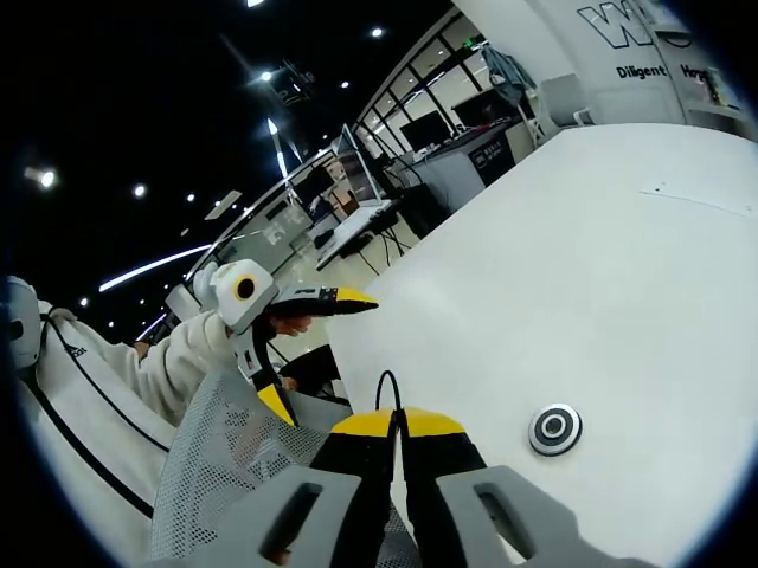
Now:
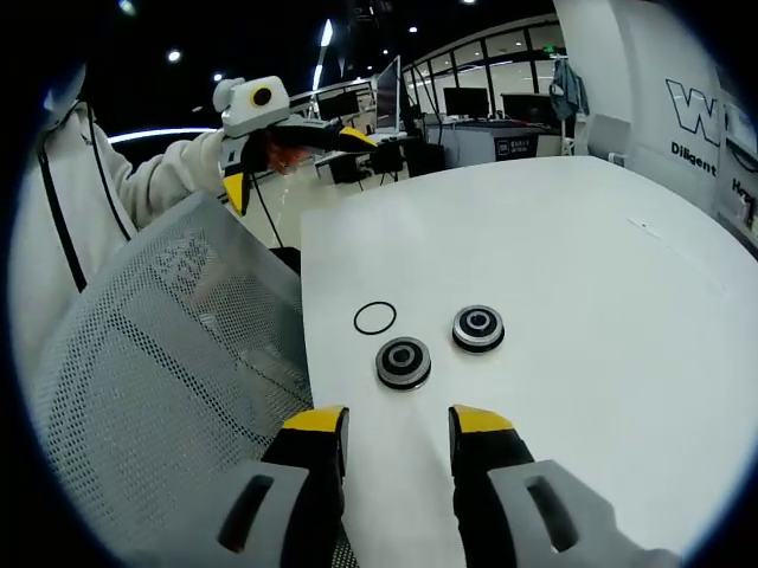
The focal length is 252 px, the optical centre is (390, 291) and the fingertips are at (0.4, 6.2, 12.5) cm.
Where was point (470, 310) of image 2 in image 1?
[543, 415]
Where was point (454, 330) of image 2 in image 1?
[531, 441]
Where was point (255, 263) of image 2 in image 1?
[299, 416]
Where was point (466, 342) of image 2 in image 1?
[547, 453]
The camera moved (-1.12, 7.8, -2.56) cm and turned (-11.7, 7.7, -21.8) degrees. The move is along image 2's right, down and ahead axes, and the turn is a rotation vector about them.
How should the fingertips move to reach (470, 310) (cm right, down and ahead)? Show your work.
Match in image 1: (543, 415)
Lens distortion: too large to triangulate
Depth ~ 20.8 cm
Right of the camera ~ 6.9 cm
Down from the camera ~ 1.7 cm
From the fingertips = (right, down, depth) - fingertips = (6.9, 1.7, 20.8) - (0.4, 6.2, 12.5) = (6.5, -4.5, 8.3) cm
Would closing now pinch that exact spot? no
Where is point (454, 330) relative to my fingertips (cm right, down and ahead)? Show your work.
Match in image 1: (531, 441)
Lens distortion: too large to triangulate
Depth ~ 19.9 cm
Right of the camera ~ 5.2 cm
Down from the camera ~ 3.2 cm
From the fingertips = (right, down, depth) - fingertips = (5.2, 3.2, 19.9) - (0.4, 6.2, 12.5) = (4.8, -3.0, 7.4) cm
Would closing now pinch that exact spot? no
